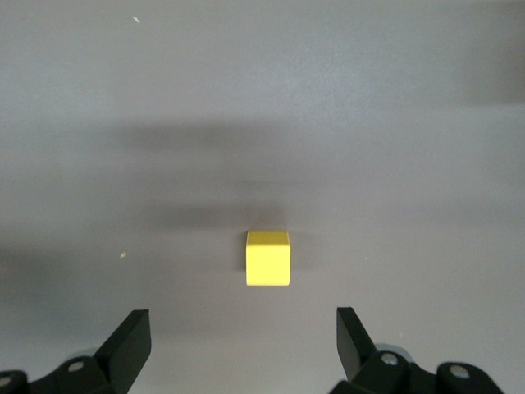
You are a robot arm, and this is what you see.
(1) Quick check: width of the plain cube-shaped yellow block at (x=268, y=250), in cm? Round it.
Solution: About 5 cm.
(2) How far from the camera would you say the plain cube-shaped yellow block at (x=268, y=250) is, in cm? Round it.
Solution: About 35 cm.
